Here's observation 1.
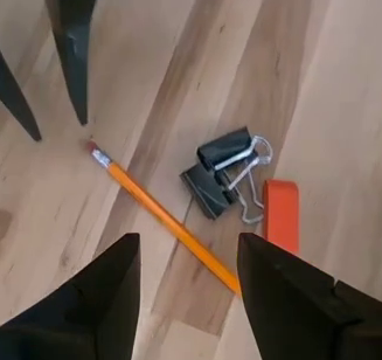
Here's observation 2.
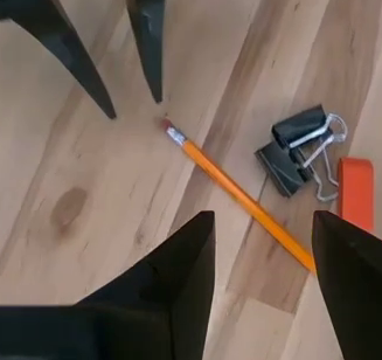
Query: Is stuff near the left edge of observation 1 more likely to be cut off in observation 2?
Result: No.
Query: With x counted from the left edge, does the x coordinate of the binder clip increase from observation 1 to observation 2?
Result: Yes.
